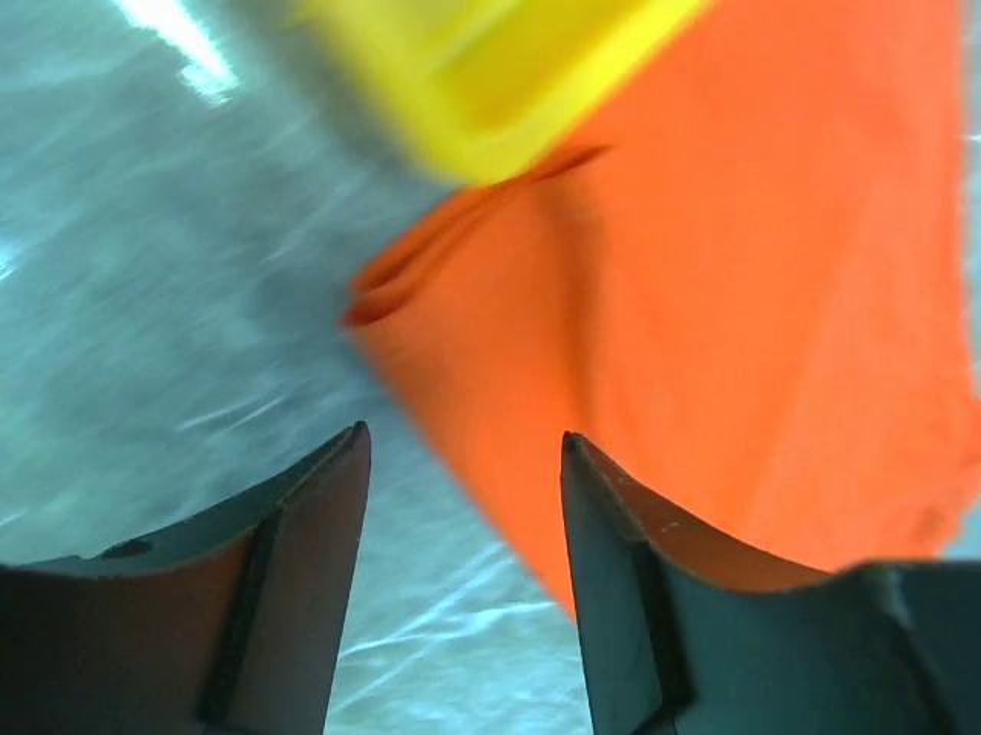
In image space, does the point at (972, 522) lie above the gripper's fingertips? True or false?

false

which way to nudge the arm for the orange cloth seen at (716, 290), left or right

right

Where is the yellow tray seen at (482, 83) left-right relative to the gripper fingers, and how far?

right by 3 millimetres

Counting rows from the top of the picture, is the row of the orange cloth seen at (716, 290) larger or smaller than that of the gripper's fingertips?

smaller

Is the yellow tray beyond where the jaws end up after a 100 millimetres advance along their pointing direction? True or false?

false

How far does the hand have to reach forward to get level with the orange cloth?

130 millimetres

